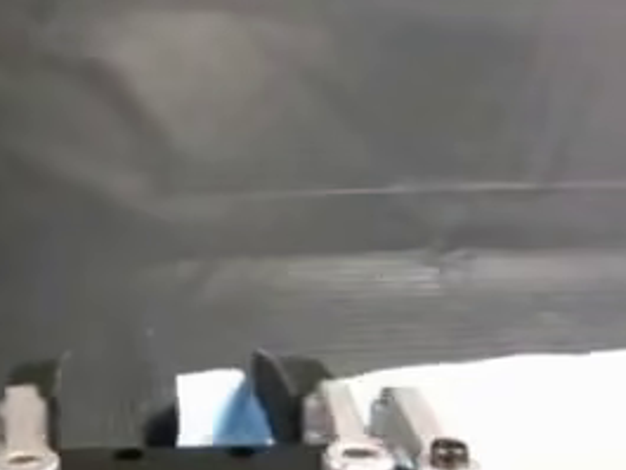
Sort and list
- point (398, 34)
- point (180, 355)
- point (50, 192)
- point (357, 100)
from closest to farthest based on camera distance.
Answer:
point (180, 355)
point (50, 192)
point (357, 100)
point (398, 34)

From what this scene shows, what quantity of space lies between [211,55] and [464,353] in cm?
16.9

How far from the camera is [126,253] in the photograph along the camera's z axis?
0.260 meters

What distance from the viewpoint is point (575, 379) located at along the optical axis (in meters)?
0.269

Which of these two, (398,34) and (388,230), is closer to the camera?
(388,230)

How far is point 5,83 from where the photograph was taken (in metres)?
0.303

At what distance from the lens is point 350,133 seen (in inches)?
13.00

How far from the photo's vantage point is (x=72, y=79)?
31.5 centimetres

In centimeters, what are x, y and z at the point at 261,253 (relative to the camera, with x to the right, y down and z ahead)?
(-1.9, 0.6, 27.4)

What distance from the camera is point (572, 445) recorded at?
0.826ft

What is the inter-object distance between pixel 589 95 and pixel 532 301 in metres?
0.139

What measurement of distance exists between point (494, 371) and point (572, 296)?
0.168ft

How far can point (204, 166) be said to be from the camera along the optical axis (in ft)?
0.975

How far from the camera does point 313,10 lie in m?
0.389

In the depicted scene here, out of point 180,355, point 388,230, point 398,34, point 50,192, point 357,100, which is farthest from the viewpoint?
point 398,34

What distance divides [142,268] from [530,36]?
25.1 centimetres

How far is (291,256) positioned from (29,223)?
0.092 metres

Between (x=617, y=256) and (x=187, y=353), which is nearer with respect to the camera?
(x=187, y=353)

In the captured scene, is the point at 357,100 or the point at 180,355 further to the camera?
the point at 357,100

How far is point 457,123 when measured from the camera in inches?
13.82

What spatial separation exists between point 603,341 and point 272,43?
18.4cm

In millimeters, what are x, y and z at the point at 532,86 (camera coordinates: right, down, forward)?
(97, -69, 382)

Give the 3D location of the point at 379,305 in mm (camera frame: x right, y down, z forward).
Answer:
(20, 23, 272)
